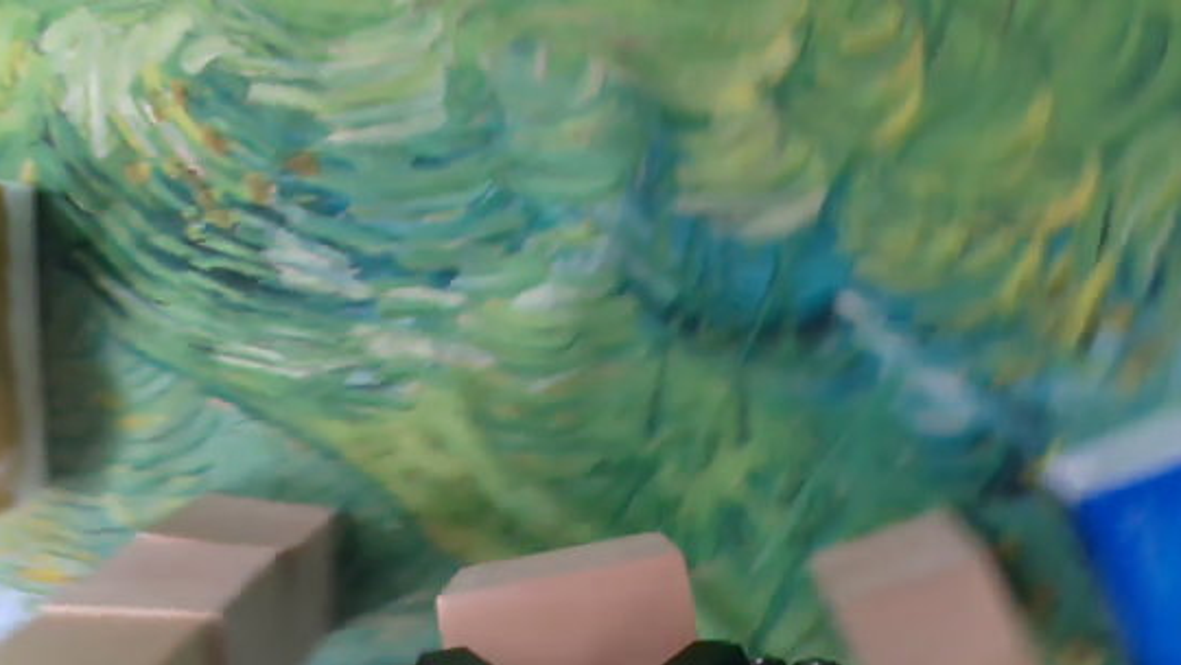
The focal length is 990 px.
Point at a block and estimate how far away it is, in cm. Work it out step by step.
Pixel: (913, 589)
Opposite edges: (859, 657), (1005, 584)
Size in pixels = sqrt((1005 - 859)^2 + (657 - 584)^2) = 163 px
Actual size ≈ 6.0 cm
Depth = focal length * actual size / size in pixels = 990 * 6.0 / 163 = 36.4 cm
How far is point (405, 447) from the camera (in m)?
0.429
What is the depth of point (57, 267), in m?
0.426
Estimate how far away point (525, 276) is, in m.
0.413
